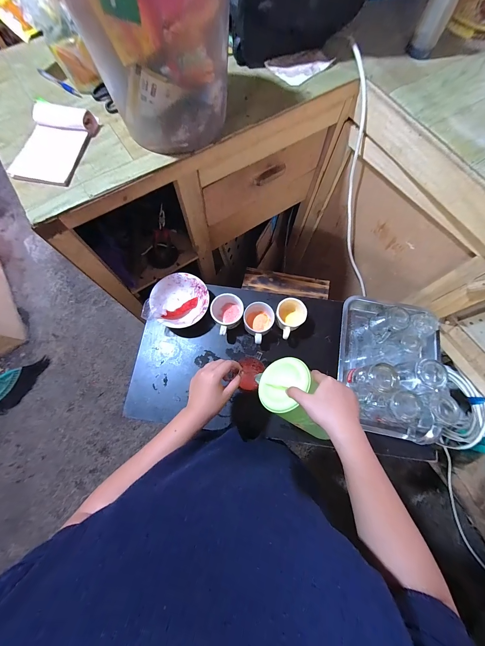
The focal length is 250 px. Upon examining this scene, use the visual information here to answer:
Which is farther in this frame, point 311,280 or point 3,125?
point 311,280

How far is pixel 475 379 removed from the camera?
72.3 cm

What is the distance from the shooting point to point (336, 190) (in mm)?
797

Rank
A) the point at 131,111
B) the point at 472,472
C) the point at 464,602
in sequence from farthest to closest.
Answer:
1. the point at 472,472
2. the point at 464,602
3. the point at 131,111

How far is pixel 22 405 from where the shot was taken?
123.3cm

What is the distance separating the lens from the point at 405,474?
1.239m

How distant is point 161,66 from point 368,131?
0.512 metres

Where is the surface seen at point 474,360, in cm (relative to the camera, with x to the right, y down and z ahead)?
(66.2, 10.6, 70.5)

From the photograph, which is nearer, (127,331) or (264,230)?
(264,230)

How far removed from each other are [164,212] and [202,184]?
0.201 meters

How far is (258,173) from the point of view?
25.44 inches

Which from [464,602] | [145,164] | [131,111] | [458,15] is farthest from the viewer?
[464,602]

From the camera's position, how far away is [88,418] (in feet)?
4.094

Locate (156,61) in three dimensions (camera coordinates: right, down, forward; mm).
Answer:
(-126, -381, 359)

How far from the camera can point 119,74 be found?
14.80 inches

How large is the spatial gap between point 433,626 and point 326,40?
103.1 cm

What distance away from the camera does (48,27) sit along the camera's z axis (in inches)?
18.66

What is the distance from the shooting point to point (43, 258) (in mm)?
1448

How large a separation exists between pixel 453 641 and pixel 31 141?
36.28 inches

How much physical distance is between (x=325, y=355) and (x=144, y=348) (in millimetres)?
499

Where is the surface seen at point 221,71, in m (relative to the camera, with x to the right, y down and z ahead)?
(-0.036, -0.430, 0.422)

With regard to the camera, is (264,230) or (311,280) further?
(264,230)

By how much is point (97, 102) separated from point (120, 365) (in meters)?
1.113
